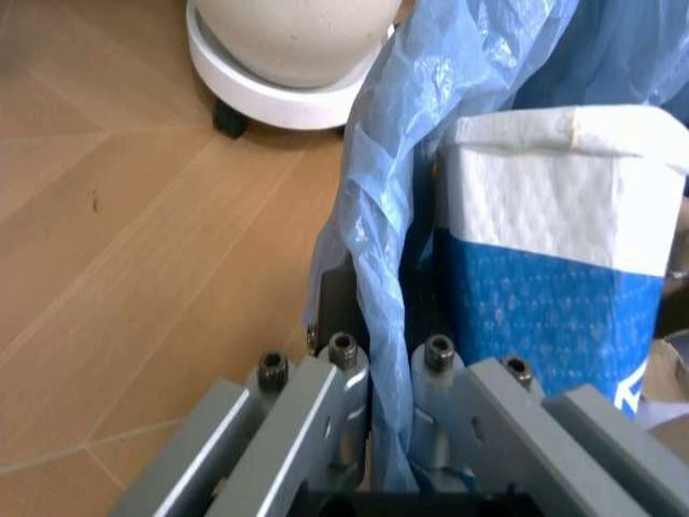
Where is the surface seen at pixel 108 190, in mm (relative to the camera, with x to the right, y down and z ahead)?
(-381, -84, 566)

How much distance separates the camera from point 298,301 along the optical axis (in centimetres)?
53.2

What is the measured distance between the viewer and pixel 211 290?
517mm

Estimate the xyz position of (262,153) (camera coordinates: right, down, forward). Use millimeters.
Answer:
(-149, -148, 653)

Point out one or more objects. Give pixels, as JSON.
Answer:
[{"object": "wrinkly light-blue plastic liner", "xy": [376, 248]}]

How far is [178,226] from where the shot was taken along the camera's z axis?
555 mm

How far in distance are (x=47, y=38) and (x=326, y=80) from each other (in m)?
0.588

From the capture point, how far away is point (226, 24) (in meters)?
0.514

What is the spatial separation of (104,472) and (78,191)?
342 millimetres

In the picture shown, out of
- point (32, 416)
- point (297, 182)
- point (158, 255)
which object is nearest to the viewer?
point (32, 416)

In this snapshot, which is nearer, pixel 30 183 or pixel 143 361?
pixel 143 361

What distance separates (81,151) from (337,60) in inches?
17.69

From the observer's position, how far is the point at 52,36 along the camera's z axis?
0.703 m

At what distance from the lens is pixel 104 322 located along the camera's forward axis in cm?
47.2

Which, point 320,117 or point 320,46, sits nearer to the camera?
point 320,46

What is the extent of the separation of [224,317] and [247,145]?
0.881 feet

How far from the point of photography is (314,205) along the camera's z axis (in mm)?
619

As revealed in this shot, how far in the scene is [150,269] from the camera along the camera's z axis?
51.6 centimetres
